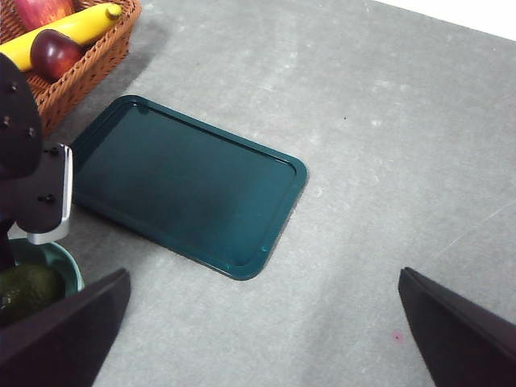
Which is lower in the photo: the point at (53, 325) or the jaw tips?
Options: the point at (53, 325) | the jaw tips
the point at (53, 325)
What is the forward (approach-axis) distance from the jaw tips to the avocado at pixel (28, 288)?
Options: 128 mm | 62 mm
128 mm
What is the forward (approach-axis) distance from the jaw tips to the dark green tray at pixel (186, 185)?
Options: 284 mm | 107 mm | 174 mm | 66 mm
284 mm
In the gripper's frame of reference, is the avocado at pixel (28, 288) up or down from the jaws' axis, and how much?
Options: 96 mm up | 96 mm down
96 mm down
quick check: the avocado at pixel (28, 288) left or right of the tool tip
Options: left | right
left
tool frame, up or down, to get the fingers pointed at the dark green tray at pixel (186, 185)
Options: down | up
down
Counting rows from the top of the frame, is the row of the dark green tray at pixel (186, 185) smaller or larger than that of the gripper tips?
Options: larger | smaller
smaller
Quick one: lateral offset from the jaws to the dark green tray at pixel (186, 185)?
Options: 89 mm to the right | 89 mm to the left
89 mm to the left
